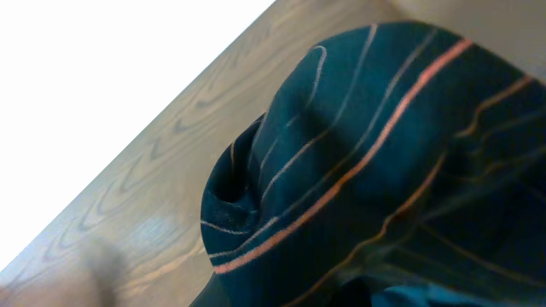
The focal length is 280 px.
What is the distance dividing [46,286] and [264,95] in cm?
84.4

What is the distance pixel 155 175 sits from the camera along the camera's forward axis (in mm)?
621

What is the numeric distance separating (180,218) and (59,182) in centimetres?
46.1

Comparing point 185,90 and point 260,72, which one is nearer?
point 260,72

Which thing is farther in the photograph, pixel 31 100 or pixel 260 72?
pixel 31 100

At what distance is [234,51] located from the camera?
1.860ft

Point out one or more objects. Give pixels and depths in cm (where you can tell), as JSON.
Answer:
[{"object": "dark jersey", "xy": [367, 162]}, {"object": "wooden table", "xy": [146, 212], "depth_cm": 60.9}]

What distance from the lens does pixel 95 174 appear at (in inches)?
30.44

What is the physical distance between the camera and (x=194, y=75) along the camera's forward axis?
623 mm

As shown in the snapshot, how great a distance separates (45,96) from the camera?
55.9 cm

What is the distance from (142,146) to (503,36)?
68.9 centimetres

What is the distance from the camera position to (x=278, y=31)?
0.51 meters

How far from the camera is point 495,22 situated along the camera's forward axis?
31.0 cm

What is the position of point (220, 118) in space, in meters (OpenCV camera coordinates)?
(-0.098, -0.066, 0.547)

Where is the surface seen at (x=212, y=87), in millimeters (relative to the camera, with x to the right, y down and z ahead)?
(-121, -136, 580)

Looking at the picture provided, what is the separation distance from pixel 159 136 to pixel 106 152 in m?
0.20

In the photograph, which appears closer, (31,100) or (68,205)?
(31,100)

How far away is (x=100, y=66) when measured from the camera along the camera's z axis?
544 mm
